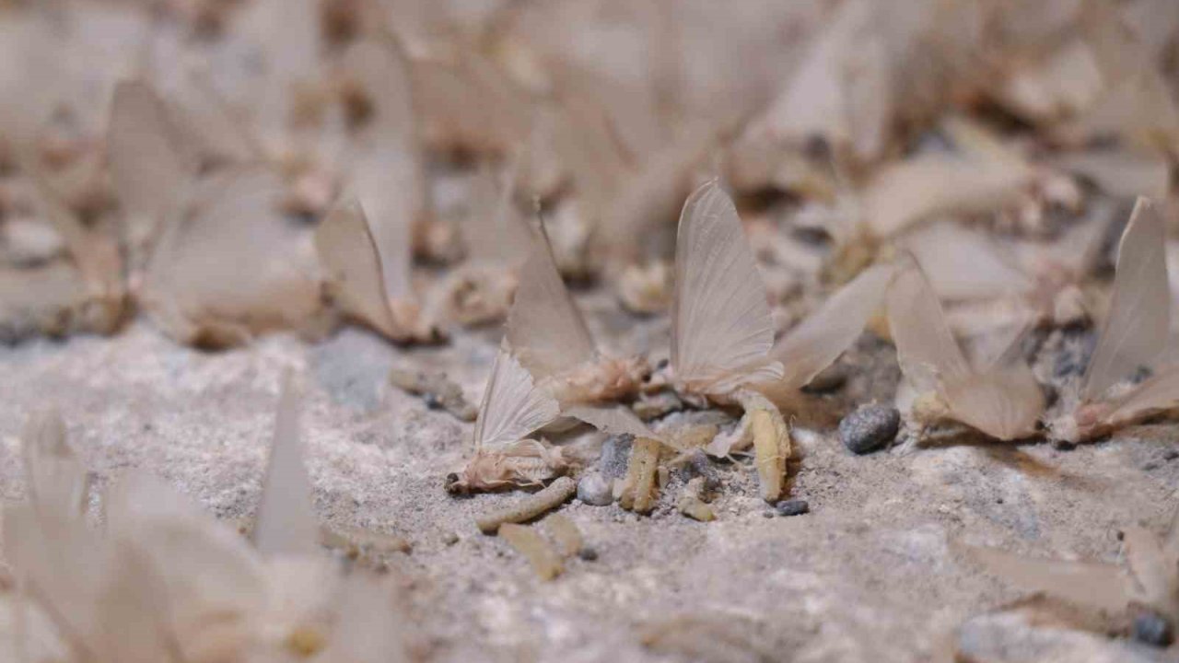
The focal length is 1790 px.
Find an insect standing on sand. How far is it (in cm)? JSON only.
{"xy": [746, 332], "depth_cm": 10.6}
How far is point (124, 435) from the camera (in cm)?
11.2
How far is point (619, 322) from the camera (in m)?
0.12
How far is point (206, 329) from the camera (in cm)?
12.2
